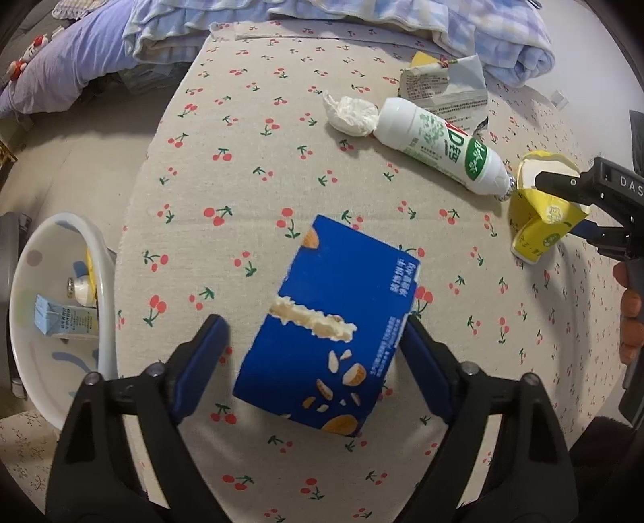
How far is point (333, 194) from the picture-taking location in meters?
0.15

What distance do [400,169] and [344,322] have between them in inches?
4.61

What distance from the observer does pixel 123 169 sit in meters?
0.48

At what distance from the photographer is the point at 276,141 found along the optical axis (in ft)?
0.51

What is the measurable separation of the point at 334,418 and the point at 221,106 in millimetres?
218

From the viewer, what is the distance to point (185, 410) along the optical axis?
0.200 feet

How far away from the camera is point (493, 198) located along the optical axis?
165mm

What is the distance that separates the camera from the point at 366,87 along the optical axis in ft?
0.62

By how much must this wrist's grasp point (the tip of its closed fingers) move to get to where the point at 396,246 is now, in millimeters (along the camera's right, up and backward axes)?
(50, 39, -10)

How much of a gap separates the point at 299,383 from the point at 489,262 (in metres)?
0.15

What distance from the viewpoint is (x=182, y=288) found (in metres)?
0.12

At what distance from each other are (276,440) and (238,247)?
0.11 m

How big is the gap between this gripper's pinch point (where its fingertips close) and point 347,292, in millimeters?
35

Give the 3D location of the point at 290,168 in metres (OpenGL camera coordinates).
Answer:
(-0.014, 0.054, -0.150)

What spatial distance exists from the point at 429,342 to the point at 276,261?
8.5 cm

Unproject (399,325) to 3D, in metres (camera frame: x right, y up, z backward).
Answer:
(0.038, -0.032, -0.102)

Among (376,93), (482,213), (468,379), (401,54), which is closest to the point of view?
(468,379)

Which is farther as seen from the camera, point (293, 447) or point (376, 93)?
point (376, 93)

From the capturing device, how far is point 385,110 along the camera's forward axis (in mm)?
141

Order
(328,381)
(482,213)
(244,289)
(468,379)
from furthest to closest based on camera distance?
(482,213)
(244,289)
(328,381)
(468,379)

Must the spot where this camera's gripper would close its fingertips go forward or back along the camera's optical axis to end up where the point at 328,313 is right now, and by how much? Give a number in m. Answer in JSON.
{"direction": "back", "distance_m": 0.030}

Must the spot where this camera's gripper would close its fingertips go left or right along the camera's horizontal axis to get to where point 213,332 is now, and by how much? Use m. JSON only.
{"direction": "left", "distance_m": 0.042}

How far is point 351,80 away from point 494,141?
6.48 inches

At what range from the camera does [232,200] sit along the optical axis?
139mm

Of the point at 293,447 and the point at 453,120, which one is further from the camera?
the point at 453,120

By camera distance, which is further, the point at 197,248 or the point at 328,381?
the point at 197,248

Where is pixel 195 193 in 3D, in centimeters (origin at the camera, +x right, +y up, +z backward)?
(-7.3, 3.7, -13.9)
